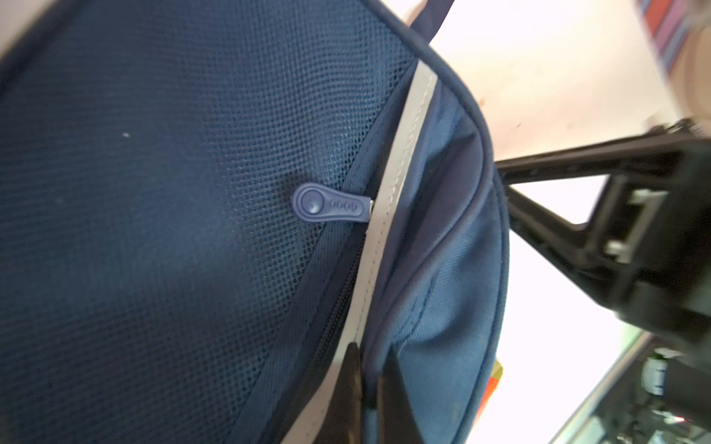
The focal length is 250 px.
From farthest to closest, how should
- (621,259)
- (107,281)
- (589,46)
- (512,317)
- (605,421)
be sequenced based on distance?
(589,46)
(605,421)
(512,317)
(621,259)
(107,281)

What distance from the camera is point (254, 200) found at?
0.301 ft

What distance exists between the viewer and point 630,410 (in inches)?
11.02

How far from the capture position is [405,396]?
6.8cm

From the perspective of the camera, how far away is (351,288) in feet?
0.332

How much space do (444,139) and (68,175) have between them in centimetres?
13.4

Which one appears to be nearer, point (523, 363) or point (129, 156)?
point (129, 156)

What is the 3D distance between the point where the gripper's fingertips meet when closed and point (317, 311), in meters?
0.023

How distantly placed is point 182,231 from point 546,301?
327 millimetres

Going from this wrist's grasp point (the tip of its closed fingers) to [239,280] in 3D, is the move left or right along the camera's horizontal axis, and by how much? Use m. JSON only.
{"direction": "left", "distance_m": 0.044}

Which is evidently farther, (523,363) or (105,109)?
(523,363)

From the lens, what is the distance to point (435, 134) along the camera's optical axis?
0.099m

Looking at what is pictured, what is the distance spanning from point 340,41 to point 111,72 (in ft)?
0.271

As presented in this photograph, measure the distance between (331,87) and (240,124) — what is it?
0.036 m

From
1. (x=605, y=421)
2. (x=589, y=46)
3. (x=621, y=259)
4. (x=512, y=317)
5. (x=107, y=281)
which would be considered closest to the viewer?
(x=107, y=281)

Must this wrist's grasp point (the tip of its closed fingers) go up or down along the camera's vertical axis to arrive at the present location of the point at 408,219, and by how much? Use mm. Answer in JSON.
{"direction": "up", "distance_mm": 50}

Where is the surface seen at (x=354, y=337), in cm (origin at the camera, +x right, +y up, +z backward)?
(0.0, -4.1, -9.2)

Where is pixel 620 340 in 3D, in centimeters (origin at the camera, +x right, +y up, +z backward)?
(31.2, -13.3, -29.1)

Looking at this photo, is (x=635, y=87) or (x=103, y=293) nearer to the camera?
(x=103, y=293)

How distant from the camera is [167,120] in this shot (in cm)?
8.9

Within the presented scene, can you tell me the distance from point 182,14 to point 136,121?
4.0 cm

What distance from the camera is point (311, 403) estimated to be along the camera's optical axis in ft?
0.319

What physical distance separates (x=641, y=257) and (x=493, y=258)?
6.4 cm

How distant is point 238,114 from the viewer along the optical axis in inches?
3.57

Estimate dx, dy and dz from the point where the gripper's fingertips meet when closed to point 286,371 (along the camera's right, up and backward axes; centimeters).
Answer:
(-2.9, -0.8, -0.6)

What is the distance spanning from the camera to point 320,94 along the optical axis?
94mm

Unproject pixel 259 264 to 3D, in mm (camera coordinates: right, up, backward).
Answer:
(-37, -16, -95)
